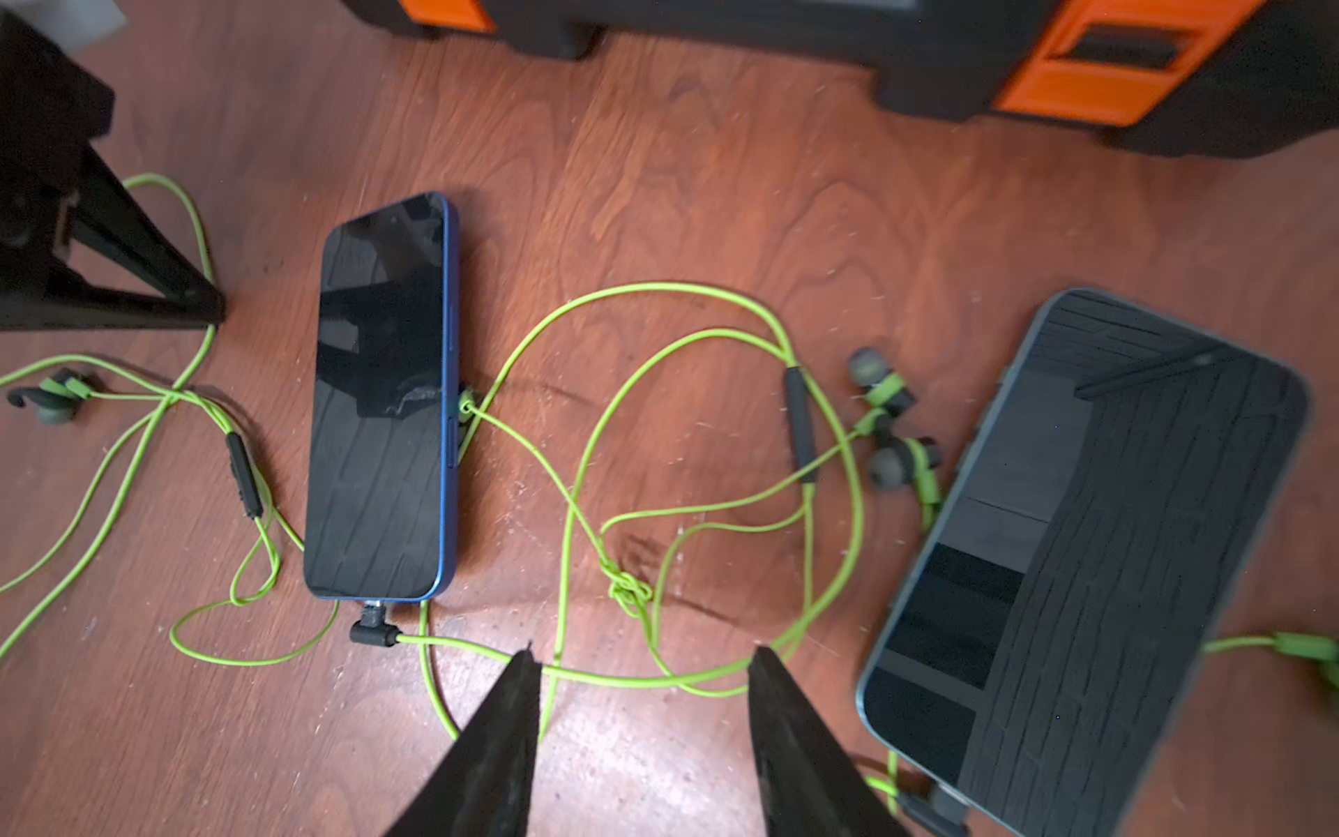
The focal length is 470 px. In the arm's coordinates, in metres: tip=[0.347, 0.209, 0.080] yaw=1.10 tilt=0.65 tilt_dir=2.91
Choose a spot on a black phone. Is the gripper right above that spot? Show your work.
Black phone: pixel (1067, 591)
Going straight down, the gripper lands at: (683, 605)
Offset right in the picture: about 0.113 m
Offset up in the picture: about 0.010 m
Picture right, in the arm's axes = (cos(yaw), sin(yaw)) = (cos(1.10), sin(1.10)) = (0.454, 0.891)
Picture up, in the arm's axes = (-sin(yaw), cos(yaw)) = (-0.891, 0.454)
Move = offset right * picture right + offset up * picture up = 0.113 * (0.454, 0.891) + 0.010 * (-0.891, 0.454) = (0.042, 0.105) m
Target = tip + move = (0.347, 0.209) + (0.042, 0.105) = (0.389, 0.314) m
Length of the move = sqrt(0.042^2 + 0.105^2) = 0.113 m
Lined up (within 0.02 m)? 0.113 >= 0.02, so no
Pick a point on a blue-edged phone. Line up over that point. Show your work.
Blue-edged phone: pixel (388, 333)
Going straight down, the gripper lands at: (683, 605)
Offset right in the picture: about -0.112 m
Offset up in the picture: about 0.090 m
Picture right, in the arm's axes = (cos(yaw), sin(yaw)) = (cos(1.10), sin(1.10)) = (0.454, 0.891)
Picture up, in the arm's axes = (-sin(yaw), cos(yaw)) = (-0.891, 0.454)
Move = offset right * picture right + offset up * picture up = -0.112 * (0.454, 0.891) + 0.090 * (-0.891, 0.454) = (-0.131, -0.059) m
Target = tip + move = (0.347, 0.209) + (-0.131, -0.059) = (0.216, 0.150) m
Length of the move = sqrt((-0.131)^2 + (-0.059)^2) = 0.144 m
Lined up before the move (within 0.02 m)? 0.144 >= 0.02, so no
